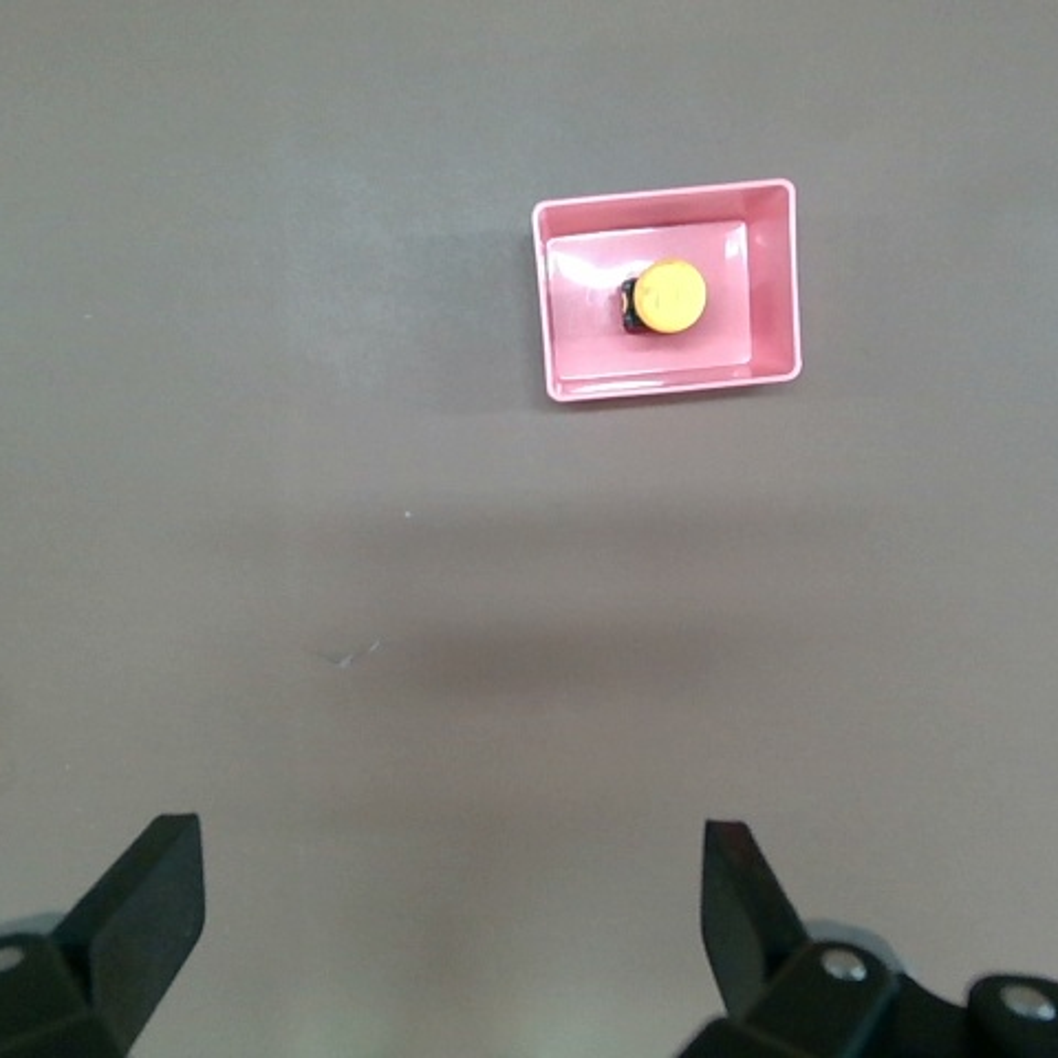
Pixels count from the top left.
Question: Quick one: is the yellow button at (671,292) under 0.08 m wide? Yes or no?
Answer: yes

Question: The pink plastic bin at (735,230) — depth?
Answer: 0.528 m

Question: Based on this photo, what's the distance between the yellow button at (671,292) and the pink plastic bin at (735,230)?
Answer: 0.104 m

